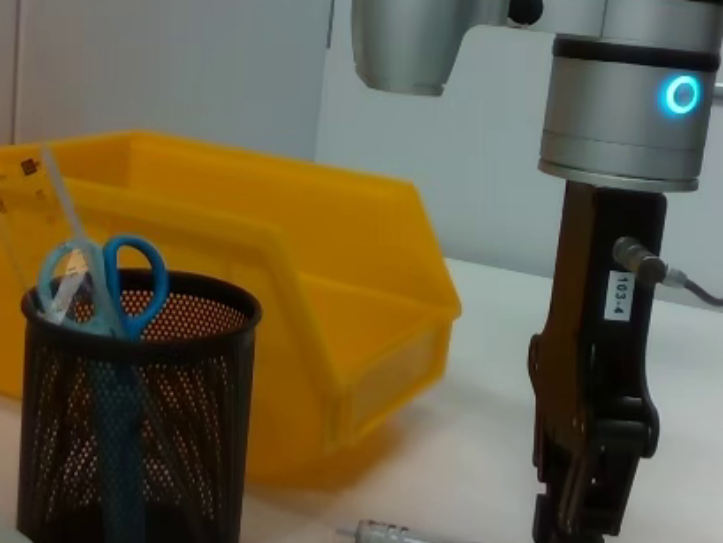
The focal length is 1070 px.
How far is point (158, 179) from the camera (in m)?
0.619
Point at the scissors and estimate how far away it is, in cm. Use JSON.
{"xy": [112, 319], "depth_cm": 36.8}
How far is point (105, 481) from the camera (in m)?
0.355
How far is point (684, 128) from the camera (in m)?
0.347
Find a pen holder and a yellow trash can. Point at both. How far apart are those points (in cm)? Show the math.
Pen holder: pixel (135, 425), depth ≈ 35.1 cm
Yellow trash can: pixel (331, 246), depth ≈ 57.5 cm
Offset in the image plane ≈ 7.6 cm
Depth offset = 57.5 - 35.1 = 22.4 cm
Straight-line distance = sqrt(offset in the image plane^2 + depth offset^2) = sqrt(7.6^2 + 22.4^2) = 23.7 cm
